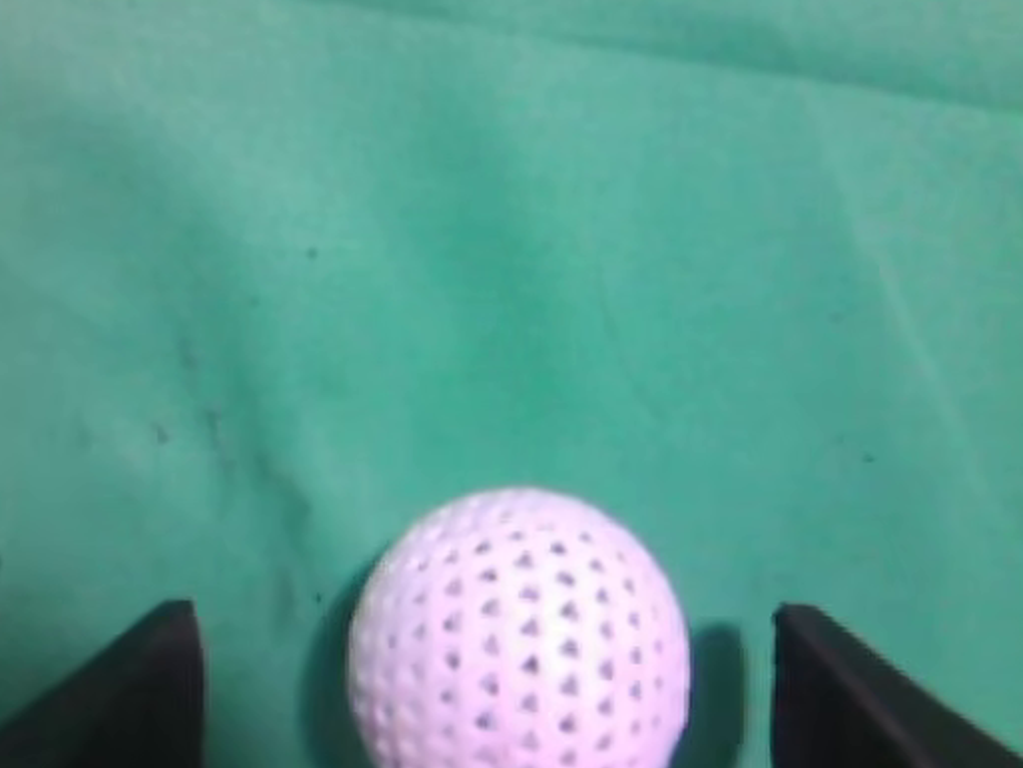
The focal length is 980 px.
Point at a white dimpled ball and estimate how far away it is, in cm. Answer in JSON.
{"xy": [519, 667], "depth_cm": 10.2}
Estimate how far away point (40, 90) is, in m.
0.130
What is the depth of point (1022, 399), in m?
0.139
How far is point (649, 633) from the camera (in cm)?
10.8
